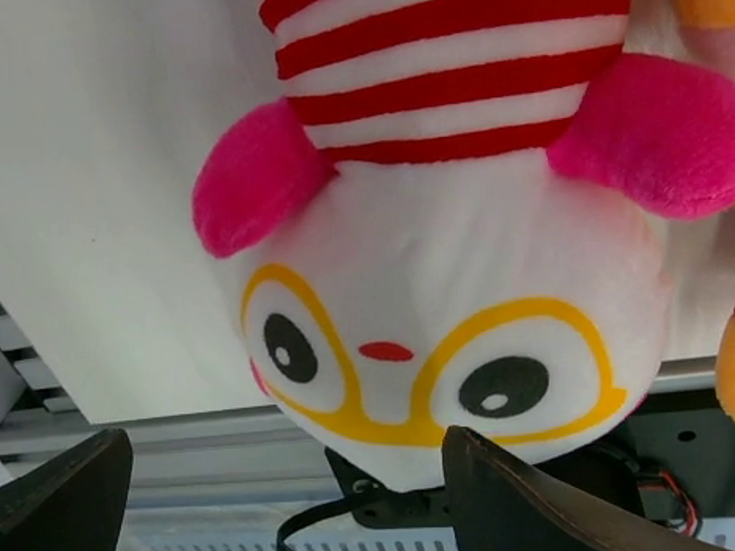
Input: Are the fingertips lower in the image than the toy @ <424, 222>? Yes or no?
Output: yes
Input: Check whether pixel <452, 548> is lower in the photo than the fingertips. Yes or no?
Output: yes
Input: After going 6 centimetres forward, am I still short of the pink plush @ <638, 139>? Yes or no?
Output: no
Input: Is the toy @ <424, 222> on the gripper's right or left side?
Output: right
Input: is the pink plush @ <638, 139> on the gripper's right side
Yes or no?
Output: yes
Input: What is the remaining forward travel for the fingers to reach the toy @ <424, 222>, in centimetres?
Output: ~3.0 centimetres
